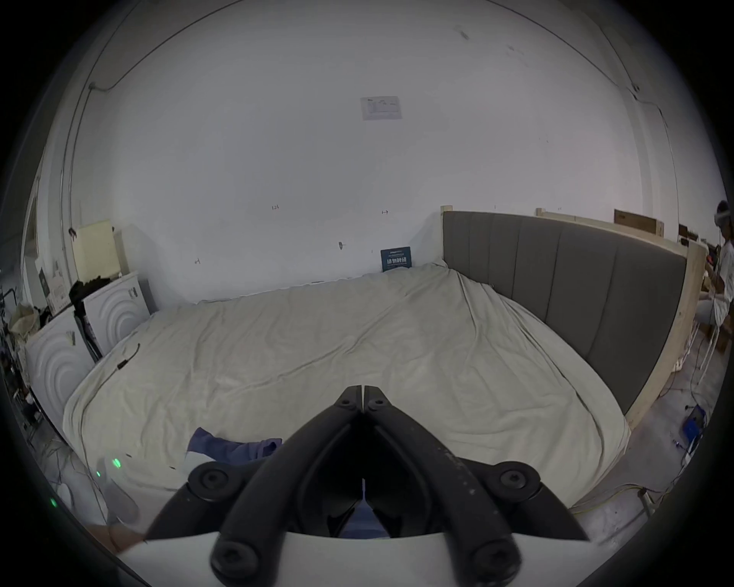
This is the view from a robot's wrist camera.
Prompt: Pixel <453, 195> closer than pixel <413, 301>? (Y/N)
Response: N

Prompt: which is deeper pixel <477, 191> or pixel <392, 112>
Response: Pixel <477, 191>, by depth.

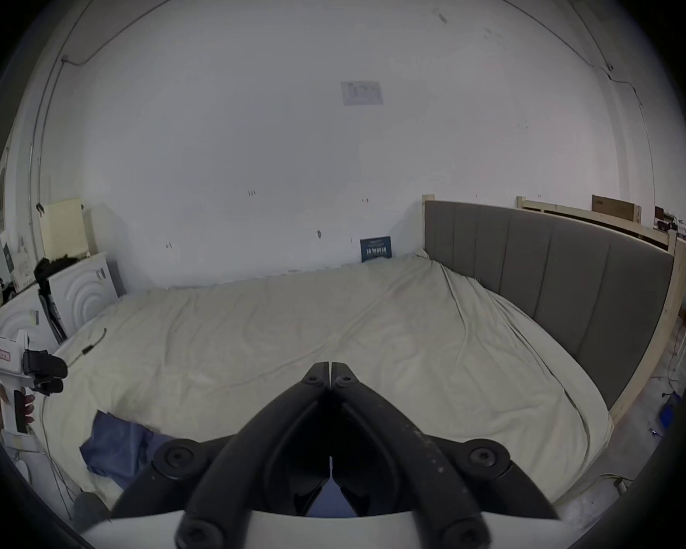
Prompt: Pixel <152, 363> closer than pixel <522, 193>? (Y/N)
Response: Y

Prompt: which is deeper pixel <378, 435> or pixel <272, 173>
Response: Pixel <272, 173>, by depth.

